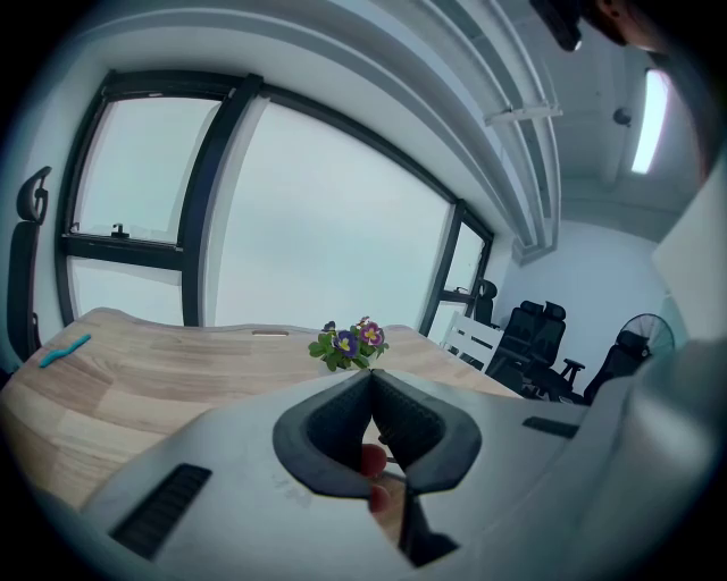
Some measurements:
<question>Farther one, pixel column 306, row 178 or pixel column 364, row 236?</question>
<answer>Pixel column 364, row 236.</answer>
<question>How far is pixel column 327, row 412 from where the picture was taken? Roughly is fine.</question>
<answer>~6 cm.</answer>
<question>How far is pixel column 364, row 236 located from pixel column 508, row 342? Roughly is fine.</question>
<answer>~213 cm.</answer>
